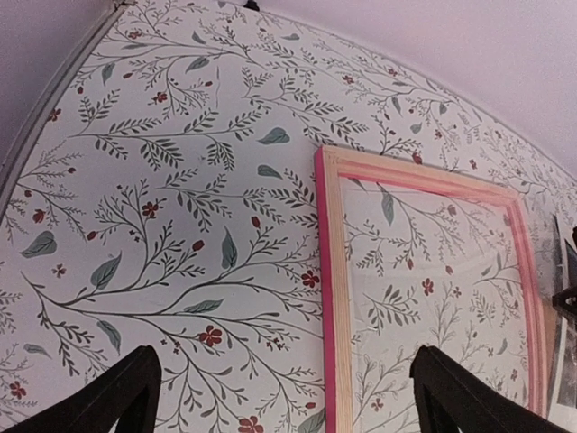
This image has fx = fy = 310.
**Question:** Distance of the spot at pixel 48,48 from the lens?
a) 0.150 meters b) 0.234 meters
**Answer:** b

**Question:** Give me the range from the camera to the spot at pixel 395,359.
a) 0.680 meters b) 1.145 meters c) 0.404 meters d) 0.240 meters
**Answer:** d

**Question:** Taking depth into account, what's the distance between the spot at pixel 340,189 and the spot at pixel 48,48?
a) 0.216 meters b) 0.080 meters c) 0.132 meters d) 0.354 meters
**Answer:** d

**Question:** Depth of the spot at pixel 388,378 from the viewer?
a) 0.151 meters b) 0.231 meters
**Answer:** b

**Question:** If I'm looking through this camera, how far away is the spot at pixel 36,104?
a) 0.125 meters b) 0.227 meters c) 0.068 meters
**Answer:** b

